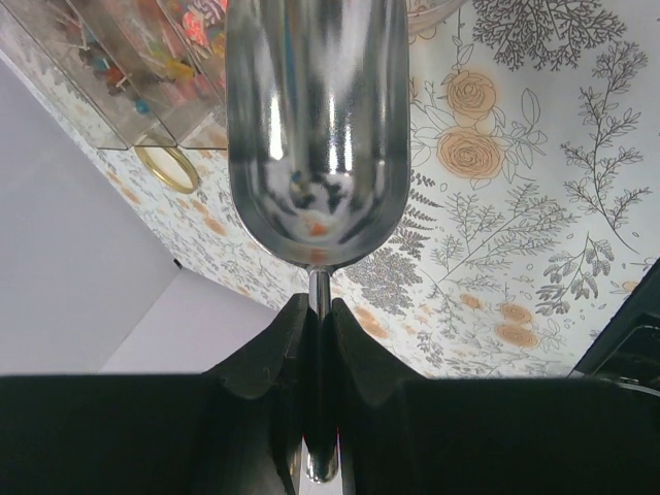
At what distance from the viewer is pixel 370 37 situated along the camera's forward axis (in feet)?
0.400

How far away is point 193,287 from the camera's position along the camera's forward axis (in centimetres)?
89.3

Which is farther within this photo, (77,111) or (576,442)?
(77,111)

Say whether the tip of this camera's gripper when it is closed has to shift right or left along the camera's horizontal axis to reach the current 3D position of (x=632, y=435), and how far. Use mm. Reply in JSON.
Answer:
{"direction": "right", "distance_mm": 25}

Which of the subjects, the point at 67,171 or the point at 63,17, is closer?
the point at 63,17

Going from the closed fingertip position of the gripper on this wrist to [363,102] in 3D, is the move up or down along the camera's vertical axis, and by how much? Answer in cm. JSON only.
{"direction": "up", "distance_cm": 6.4}

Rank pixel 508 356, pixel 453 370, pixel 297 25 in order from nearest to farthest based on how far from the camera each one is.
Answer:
pixel 297 25, pixel 508 356, pixel 453 370

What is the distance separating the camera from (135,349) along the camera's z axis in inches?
32.79

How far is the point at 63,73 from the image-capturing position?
0.437 metres

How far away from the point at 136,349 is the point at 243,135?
822mm

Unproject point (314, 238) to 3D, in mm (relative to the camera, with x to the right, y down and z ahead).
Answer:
(-3, -4, 132)

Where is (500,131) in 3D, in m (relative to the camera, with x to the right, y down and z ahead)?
(0.098, -0.066, 0.221)

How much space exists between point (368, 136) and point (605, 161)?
5.88 inches

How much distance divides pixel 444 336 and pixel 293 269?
0.212 meters

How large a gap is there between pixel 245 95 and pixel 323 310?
73mm

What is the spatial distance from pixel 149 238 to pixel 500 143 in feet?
2.459

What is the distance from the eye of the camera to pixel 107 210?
0.725 metres

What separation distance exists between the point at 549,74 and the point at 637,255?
5.07 inches

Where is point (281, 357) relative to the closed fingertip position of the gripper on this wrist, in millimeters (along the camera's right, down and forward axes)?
(-7, 4, -64)

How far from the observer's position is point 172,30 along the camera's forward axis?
29.5 cm

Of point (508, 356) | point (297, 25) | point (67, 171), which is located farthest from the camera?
point (67, 171)

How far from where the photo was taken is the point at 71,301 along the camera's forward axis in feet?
2.367

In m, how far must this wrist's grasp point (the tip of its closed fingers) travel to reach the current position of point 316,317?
0.028

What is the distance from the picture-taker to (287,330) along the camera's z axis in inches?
4.04

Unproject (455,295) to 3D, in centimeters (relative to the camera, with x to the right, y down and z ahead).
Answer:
(12.6, 4.2, 38.1)

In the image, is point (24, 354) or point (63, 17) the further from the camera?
point (24, 354)

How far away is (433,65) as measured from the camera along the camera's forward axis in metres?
0.210
